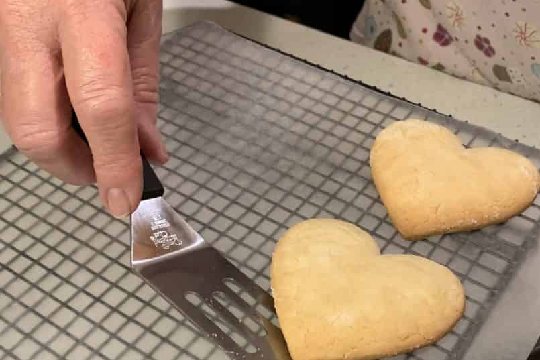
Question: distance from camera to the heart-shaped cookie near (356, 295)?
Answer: 38.4 cm

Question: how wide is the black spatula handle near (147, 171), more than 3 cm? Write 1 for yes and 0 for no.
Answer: 0

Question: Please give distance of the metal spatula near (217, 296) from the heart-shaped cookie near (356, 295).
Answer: 5.8 cm

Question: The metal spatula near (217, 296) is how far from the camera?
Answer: 39.8 cm

